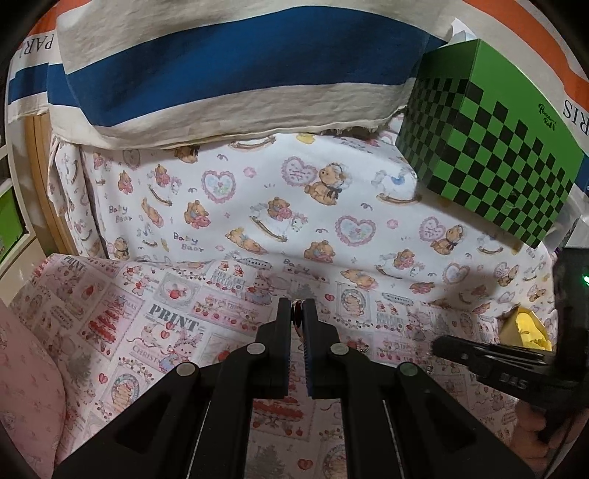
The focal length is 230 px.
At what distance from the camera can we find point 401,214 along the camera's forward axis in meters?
0.180

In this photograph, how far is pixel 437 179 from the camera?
13.6 cm

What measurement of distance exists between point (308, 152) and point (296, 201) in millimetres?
45

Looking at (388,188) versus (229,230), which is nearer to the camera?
(388,188)

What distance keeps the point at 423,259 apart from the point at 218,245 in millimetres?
221

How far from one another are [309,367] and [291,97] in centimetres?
16.6

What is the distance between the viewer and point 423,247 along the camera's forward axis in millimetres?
193

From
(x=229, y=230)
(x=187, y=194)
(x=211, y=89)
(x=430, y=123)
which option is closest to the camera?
(x=211, y=89)

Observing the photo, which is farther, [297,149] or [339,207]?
[339,207]

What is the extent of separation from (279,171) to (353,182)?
61mm

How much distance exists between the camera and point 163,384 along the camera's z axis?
2.22 inches

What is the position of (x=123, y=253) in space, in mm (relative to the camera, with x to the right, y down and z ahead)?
(-244, 11, 259)

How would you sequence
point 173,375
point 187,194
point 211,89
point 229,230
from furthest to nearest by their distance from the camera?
point 229,230, point 187,194, point 211,89, point 173,375

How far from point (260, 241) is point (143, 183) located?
157 mm

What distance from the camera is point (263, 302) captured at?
20.9 centimetres

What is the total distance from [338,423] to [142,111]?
28.2 cm

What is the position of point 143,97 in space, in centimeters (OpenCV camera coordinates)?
(-11.5, -11.4, 11.7)

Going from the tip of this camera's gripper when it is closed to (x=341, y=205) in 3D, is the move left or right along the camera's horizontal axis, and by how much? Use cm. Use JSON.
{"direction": "right", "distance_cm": 4.2}

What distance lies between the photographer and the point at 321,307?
0.711 ft

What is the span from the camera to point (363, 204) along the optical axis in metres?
0.182

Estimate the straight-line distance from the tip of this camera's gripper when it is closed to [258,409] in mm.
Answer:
87

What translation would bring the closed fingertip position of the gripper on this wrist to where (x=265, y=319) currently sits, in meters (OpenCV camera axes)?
(-0.024, 0.031, 0.065)

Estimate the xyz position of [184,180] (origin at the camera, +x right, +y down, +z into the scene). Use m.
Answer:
(-0.106, -0.064, 0.197)

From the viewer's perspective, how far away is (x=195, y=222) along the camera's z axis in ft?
0.728

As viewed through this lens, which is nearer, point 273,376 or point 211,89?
point 273,376

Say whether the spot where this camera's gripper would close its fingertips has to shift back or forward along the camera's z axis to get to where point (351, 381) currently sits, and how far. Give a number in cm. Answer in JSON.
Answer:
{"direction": "back", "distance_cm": 6.8}

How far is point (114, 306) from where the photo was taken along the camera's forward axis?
168mm
